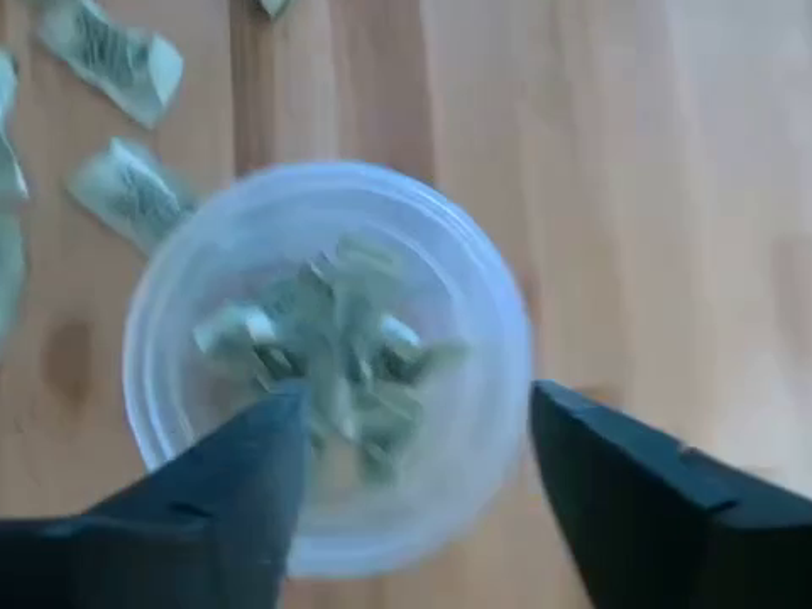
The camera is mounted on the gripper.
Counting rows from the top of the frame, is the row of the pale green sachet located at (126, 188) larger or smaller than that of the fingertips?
smaller
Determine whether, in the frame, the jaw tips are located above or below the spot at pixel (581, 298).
below
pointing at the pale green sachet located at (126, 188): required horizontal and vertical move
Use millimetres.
left by 109 mm and up by 24 mm
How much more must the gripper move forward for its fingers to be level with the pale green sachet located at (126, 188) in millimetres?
approx. 124 mm
